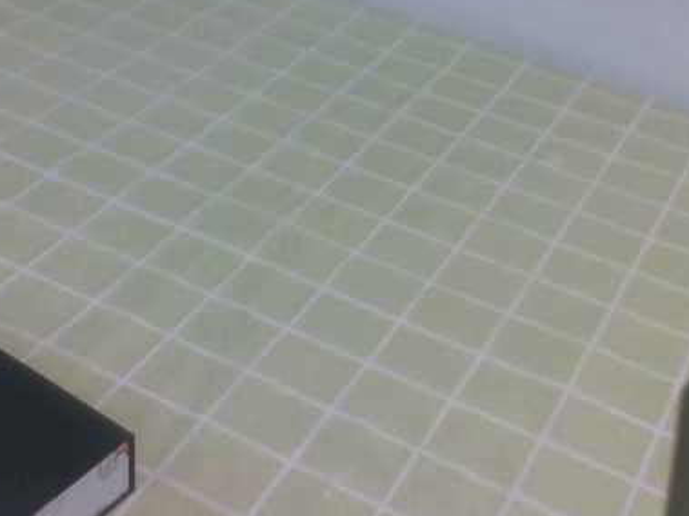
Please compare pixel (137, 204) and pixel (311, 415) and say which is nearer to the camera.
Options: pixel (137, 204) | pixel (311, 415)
pixel (311, 415)
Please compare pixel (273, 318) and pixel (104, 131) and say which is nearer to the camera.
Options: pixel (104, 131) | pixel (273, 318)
pixel (273, 318)
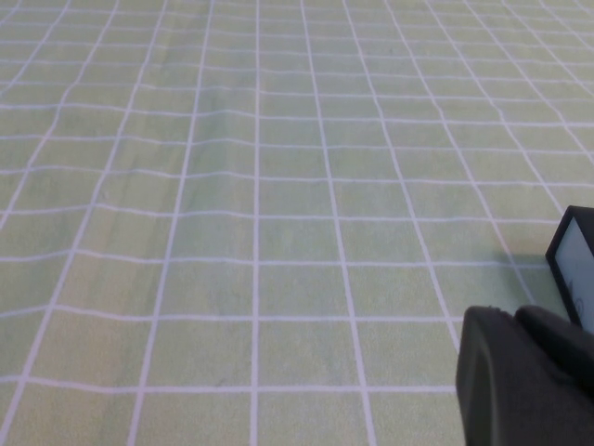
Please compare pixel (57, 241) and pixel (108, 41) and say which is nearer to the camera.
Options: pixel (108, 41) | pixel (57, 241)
pixel (57, 241)
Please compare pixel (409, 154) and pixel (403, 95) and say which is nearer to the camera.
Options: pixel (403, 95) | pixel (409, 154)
pixel (409, 154)
